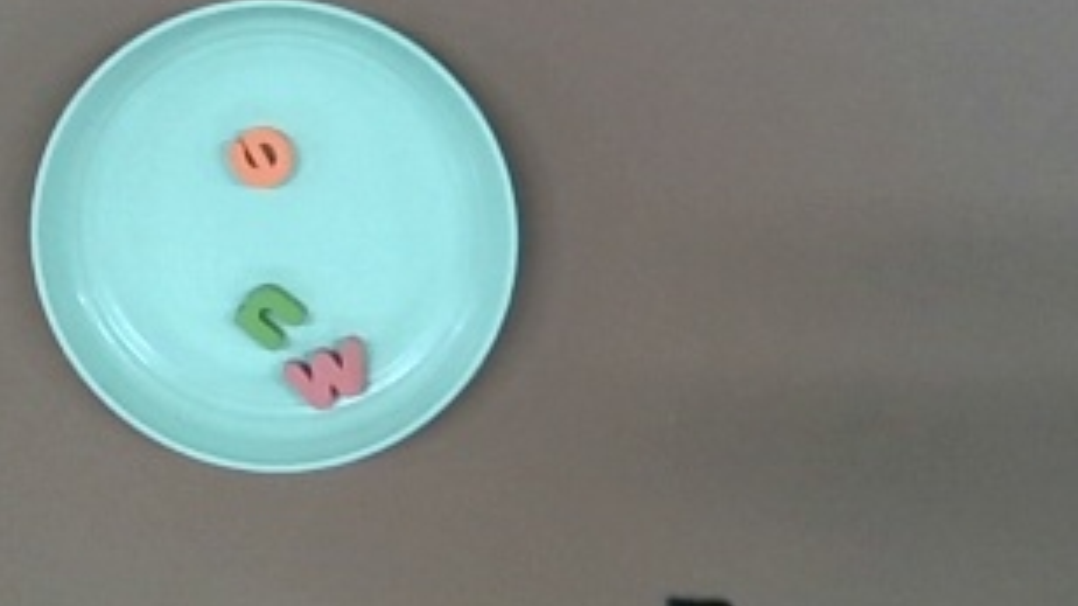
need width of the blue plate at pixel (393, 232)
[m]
0.198 m
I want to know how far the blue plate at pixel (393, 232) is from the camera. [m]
0.568 m
